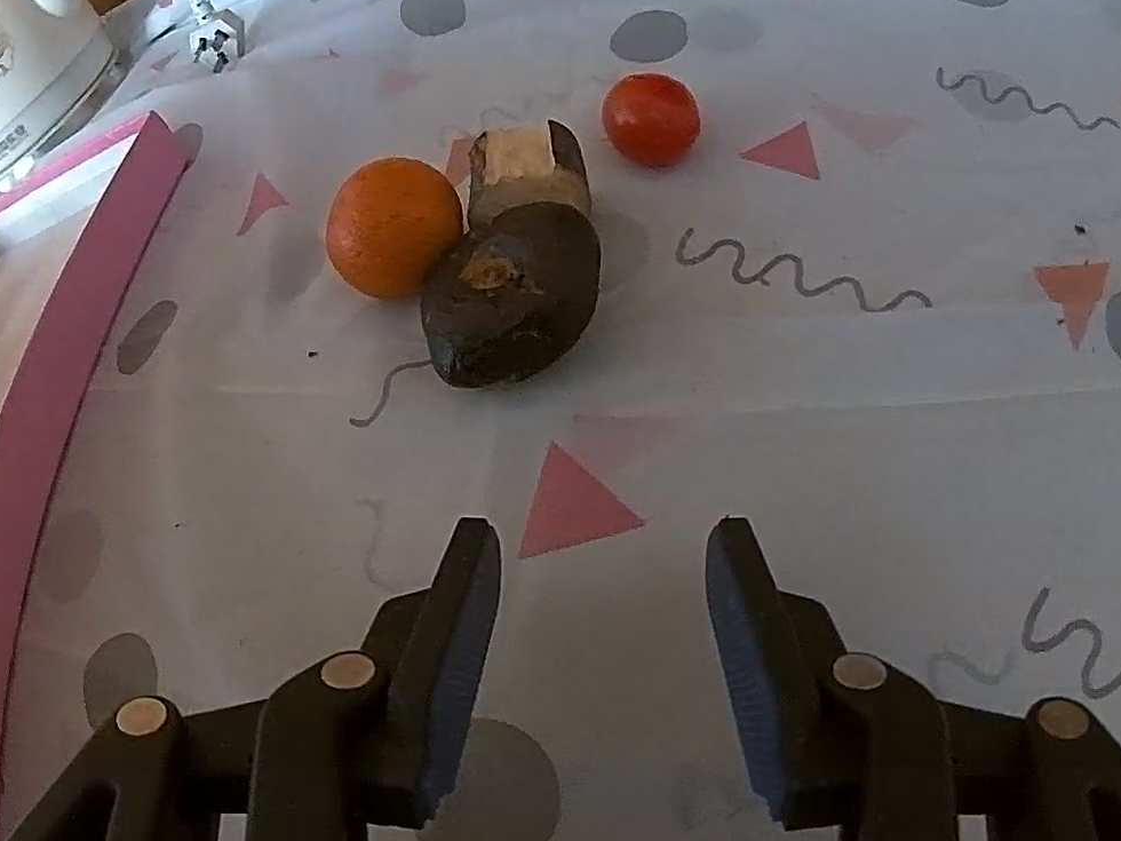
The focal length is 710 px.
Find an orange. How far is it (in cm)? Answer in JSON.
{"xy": [394, 227], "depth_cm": 17.7}
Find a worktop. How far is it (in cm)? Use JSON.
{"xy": [960, 351], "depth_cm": 15.2}
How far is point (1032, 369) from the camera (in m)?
0.144
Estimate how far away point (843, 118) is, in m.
0.209
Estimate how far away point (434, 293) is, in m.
0.170
